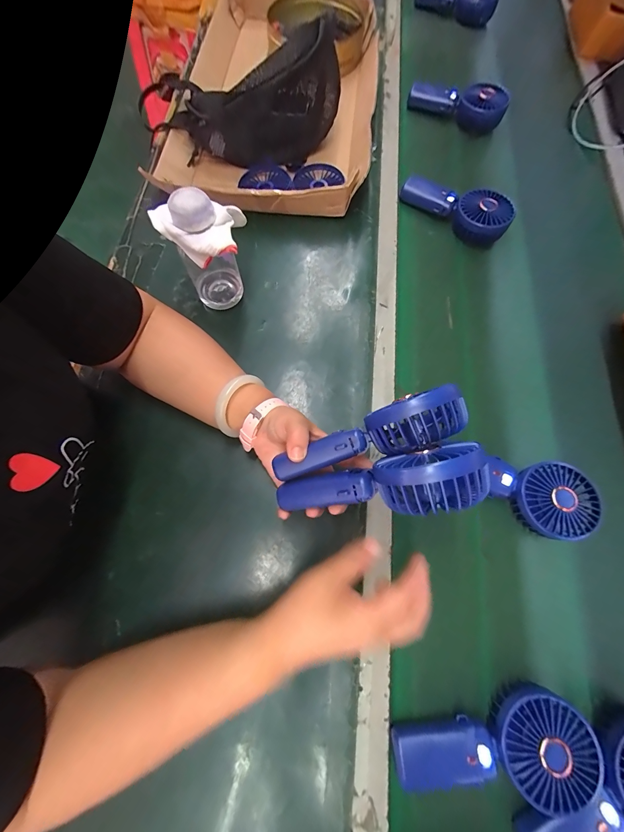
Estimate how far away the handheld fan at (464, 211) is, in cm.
53.5
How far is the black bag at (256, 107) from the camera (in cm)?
49.7
